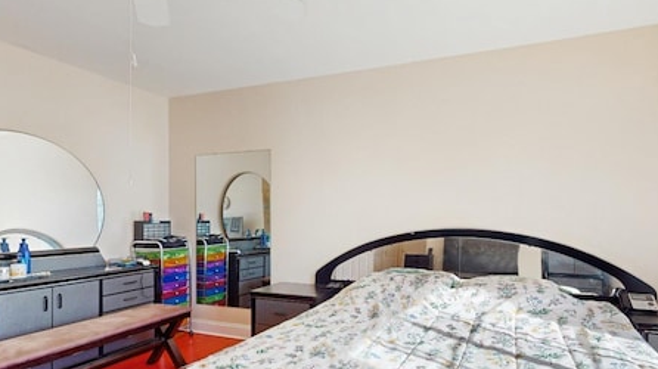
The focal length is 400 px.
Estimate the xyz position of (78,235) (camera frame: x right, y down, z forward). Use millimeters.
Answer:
(-2178, 469, 3917)

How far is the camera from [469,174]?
3043 mm

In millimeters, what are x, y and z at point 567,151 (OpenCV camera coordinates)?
(1718, -241, 2709)

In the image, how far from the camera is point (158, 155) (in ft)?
15.3

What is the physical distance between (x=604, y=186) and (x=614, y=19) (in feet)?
3.58

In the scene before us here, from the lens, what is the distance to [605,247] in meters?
2.54

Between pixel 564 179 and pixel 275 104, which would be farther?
pixel 275 104

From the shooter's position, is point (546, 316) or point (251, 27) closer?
point (546, 316)

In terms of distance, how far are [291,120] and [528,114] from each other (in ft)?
6.92

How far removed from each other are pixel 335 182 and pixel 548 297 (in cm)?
198

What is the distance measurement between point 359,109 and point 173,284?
256 cm

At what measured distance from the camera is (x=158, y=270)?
4.11m

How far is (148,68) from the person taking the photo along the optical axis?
3.82 m

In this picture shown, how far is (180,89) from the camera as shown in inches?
174

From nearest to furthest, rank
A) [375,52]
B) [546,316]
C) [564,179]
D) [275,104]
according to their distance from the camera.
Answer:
[546,316] → [564,179] → [375,52] → [275,104]

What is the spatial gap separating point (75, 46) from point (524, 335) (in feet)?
12.3

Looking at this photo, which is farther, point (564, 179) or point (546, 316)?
point (564, 179)

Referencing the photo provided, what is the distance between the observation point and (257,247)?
13.5 ft

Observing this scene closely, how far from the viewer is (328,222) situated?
3.66 m

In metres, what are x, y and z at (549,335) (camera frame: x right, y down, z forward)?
(1.14, 0.78, 1.90)

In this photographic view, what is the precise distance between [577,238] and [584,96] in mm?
1007

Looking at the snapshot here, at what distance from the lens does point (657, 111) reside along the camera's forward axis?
8.02 ft

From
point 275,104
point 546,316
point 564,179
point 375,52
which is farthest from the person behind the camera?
point 275,104
